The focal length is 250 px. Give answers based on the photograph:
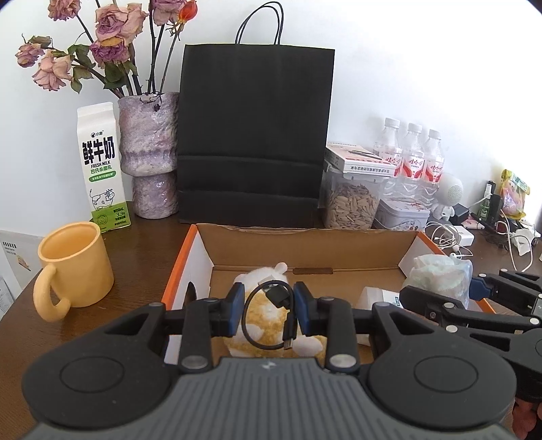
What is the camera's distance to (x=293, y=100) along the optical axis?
367 millimetres

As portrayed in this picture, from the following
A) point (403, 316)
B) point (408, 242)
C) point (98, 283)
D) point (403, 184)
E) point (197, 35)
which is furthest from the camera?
point (403, 184)

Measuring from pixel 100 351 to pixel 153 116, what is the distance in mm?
408

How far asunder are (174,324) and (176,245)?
322mm

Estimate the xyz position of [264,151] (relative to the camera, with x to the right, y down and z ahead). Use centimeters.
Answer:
(-0.9, -12.5, 40.7)

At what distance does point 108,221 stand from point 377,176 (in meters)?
0.488

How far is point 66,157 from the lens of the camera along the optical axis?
0.491m

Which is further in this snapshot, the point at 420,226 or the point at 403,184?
the point at 403,184

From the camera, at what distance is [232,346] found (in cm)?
20.3

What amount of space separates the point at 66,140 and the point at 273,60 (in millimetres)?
550

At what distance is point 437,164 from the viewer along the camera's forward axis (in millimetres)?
473

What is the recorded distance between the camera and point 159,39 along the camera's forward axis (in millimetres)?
283

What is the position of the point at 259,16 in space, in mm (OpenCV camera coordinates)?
(-20, -411, 368)

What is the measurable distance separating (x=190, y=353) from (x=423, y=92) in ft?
2.083

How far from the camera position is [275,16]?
1.215 feet

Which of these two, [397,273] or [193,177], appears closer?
[397,273]

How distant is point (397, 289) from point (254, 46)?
435mm

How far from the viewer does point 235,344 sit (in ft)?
0.656

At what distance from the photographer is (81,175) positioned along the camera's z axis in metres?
0.516

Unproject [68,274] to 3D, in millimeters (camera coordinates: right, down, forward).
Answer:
(-228, 55, 217)

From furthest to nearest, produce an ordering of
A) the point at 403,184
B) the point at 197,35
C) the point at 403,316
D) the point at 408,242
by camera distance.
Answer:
the point at 403,184 → the point at 197,35 → the point at 408,242 → the point at 403,316

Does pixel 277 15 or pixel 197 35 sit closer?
pixel 277 15

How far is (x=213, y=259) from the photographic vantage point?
1.097 ft
